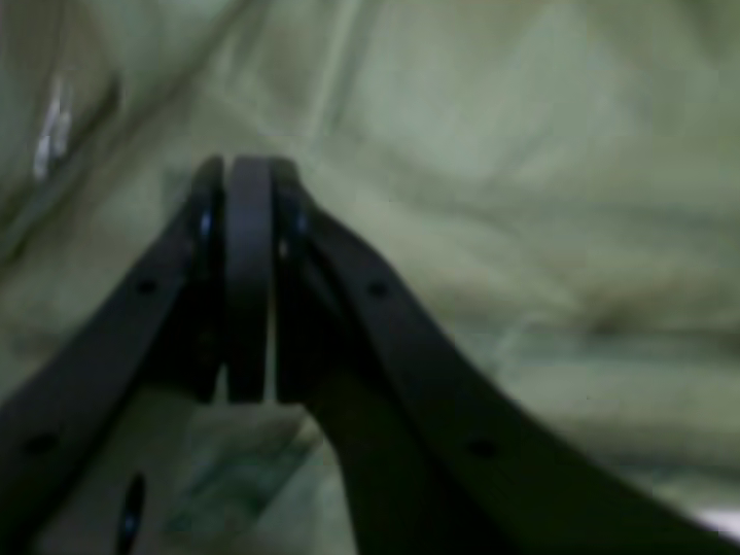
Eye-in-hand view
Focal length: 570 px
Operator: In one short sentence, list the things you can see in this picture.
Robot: A dark gripper and a blurry, wrinkled greenish material are in view.
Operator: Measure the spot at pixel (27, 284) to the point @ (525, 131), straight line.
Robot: Somewhere around 0.188 metres.
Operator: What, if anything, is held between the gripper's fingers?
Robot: Nothing that can be seen
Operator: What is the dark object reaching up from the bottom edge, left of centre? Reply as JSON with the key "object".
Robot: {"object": "gripper"}
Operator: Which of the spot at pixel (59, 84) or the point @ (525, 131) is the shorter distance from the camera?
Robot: That's the spot at pixel (59, 84).
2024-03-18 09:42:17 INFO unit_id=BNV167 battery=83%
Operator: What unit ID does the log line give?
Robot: BNV167
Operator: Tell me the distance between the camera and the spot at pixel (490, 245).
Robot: The spot at pixel (490, 245) sits about 0.214 metres away.
